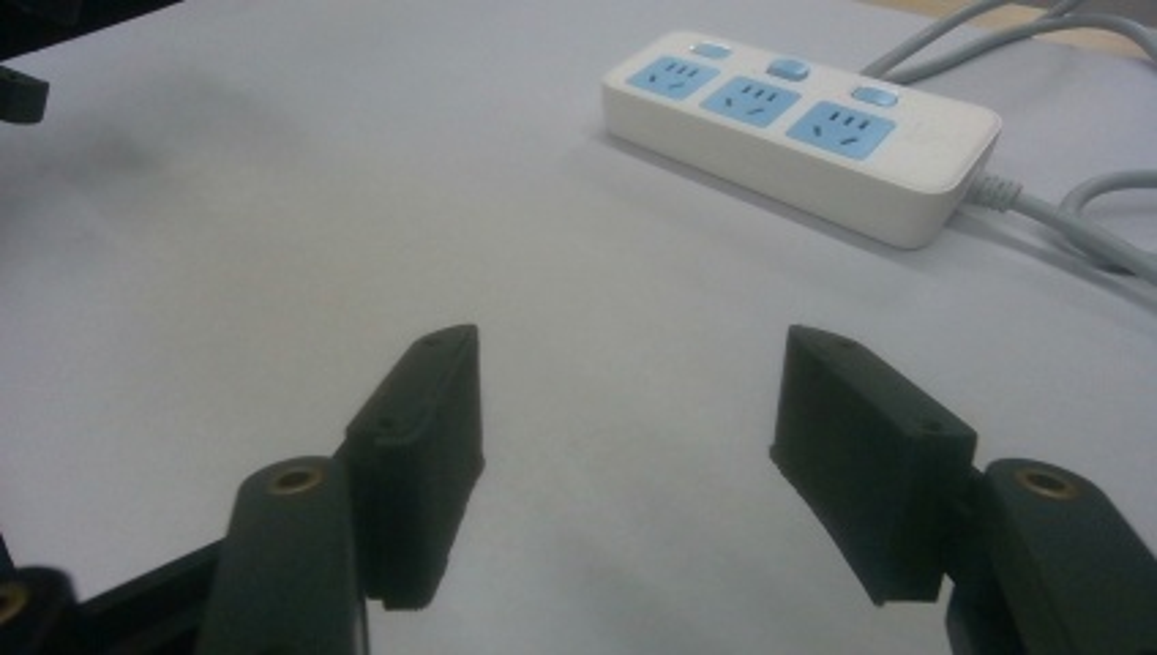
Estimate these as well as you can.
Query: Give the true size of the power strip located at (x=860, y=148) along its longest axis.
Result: 6.4 inches
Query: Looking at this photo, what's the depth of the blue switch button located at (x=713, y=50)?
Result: 11.7 inches
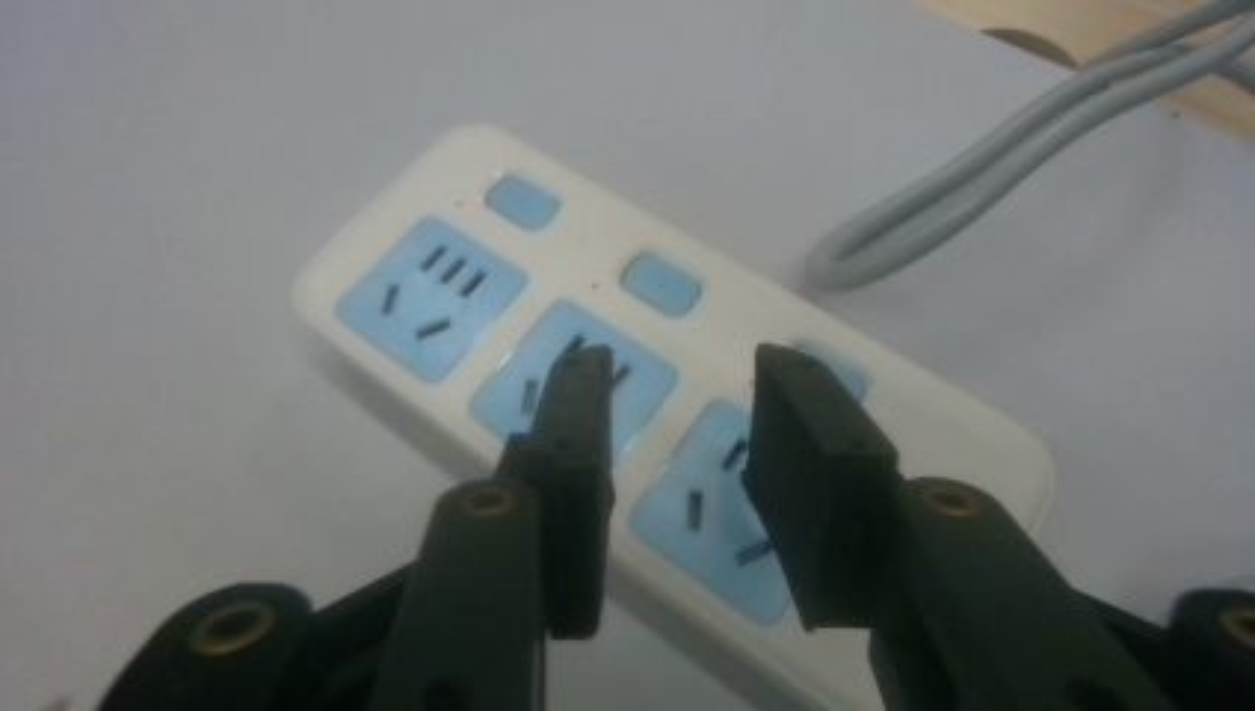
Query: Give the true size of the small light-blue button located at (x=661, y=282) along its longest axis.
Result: 0.7 inches
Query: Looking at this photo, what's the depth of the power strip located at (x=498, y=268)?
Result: 6.0 inches
